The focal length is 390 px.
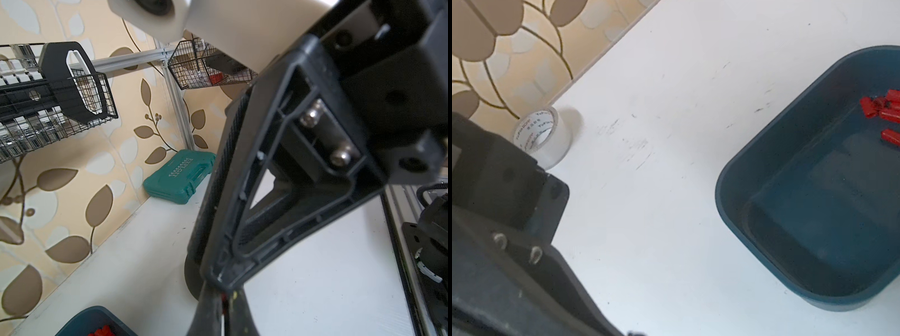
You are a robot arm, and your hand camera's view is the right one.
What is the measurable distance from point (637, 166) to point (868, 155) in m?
0.272

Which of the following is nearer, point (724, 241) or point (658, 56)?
point (724, 241)

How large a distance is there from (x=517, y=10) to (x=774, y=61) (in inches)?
17.07

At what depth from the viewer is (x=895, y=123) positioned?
47.2 centimetres

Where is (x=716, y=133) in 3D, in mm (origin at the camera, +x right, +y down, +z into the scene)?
(48, -45, 547)

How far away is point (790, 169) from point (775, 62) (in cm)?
16.6

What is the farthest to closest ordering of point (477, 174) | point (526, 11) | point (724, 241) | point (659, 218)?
point (526, 11), point (659, 218), point (724, 241), point (477, 174)

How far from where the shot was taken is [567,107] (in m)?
0.685

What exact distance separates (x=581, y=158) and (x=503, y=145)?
0.456 meters

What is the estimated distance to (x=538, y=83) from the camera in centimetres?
74.0

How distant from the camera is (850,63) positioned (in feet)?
1.504

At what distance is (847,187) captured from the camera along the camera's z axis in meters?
0.456

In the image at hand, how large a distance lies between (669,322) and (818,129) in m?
0.261

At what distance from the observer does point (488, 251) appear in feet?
0.359

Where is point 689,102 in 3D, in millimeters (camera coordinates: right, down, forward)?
(14, -92, 594)

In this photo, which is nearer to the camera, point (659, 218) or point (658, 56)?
point (659, 218)

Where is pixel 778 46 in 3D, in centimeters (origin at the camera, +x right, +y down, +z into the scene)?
(13.8, -16.1, 58.8)

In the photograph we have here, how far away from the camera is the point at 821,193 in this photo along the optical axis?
462 millimetres

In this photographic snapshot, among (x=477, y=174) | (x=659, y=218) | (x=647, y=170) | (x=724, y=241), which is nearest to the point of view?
(x=477, y=174)

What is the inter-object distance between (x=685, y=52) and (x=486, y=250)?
1.910 feet

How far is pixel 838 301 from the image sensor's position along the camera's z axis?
14.26 inches

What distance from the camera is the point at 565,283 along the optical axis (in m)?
0.128

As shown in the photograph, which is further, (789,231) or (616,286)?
(616,286)
